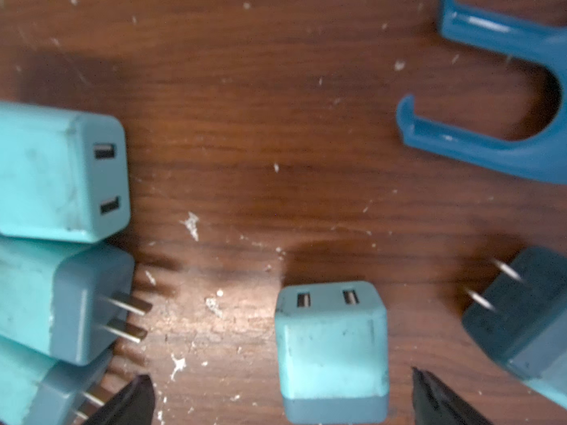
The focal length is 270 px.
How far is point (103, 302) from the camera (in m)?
0.106
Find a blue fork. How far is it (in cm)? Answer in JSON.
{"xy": [565, 132], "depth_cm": 8.8}
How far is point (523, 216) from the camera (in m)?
0.104
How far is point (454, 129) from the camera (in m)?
0.093
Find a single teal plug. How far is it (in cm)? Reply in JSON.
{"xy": [330, 354], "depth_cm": 9.4}
